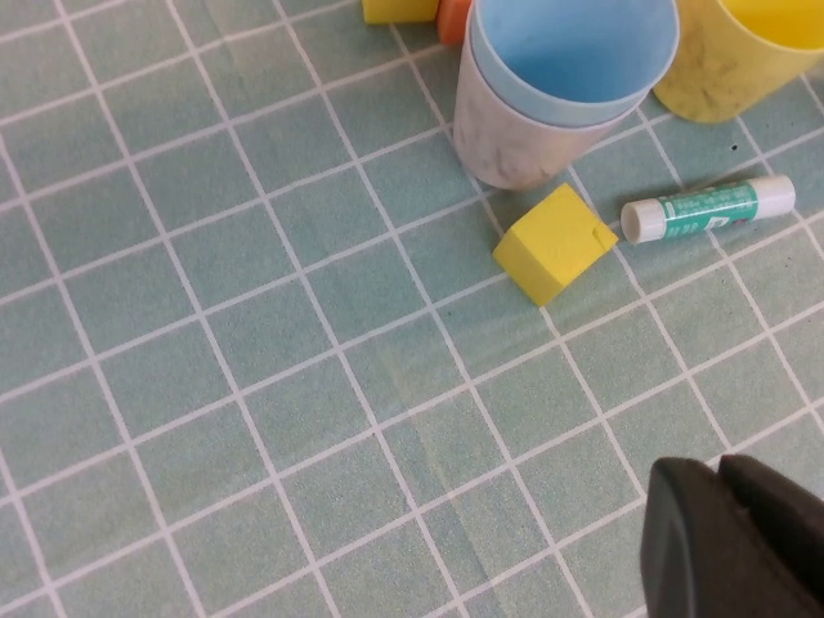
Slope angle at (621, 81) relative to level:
88°
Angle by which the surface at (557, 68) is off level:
83°
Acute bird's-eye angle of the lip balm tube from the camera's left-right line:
14°
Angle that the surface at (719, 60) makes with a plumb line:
6°
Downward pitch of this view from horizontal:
73°
